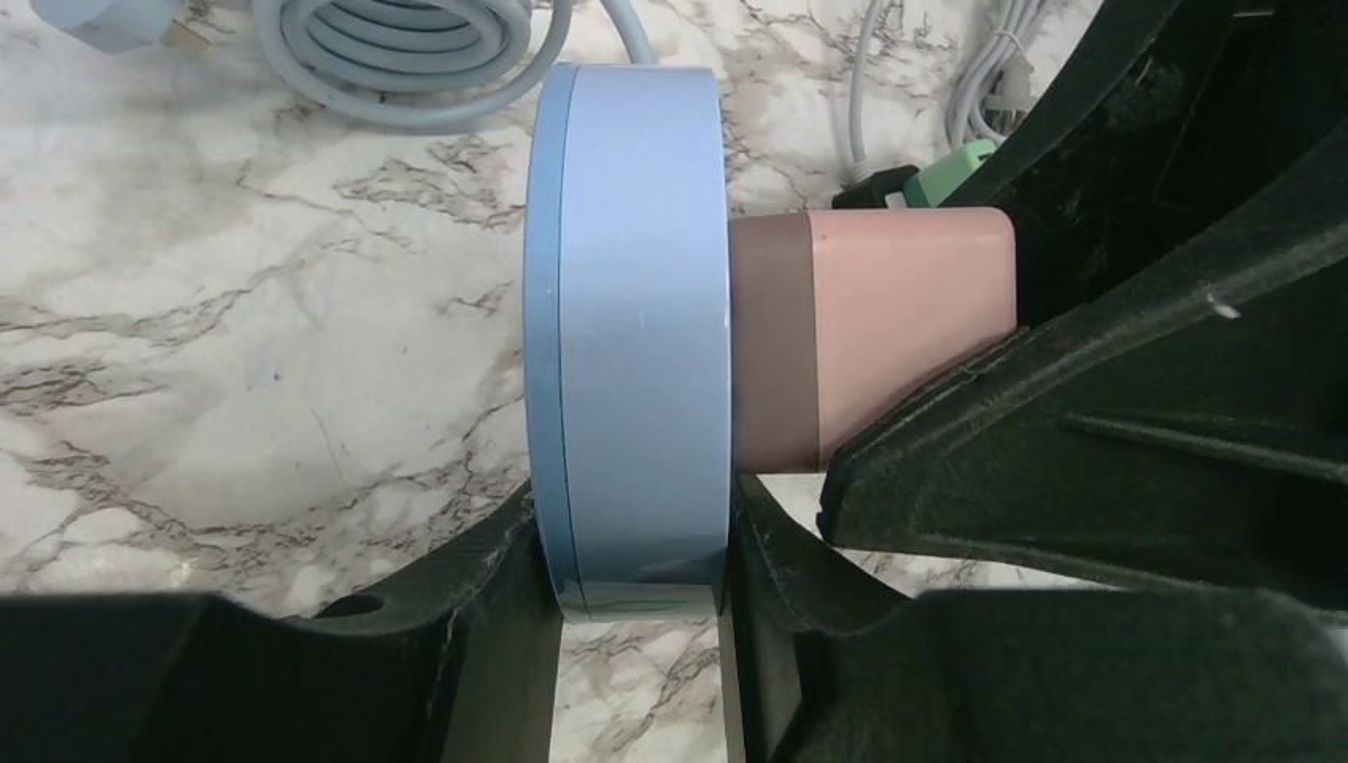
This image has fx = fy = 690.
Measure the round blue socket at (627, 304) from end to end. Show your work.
Physical size ≈ 8.6 cm
Endpoints: (627, 67), (627, 617)
Apparent size = 617 − 67 = 550 px
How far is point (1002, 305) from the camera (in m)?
0.105
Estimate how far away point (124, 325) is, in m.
0.221
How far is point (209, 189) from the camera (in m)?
0.241
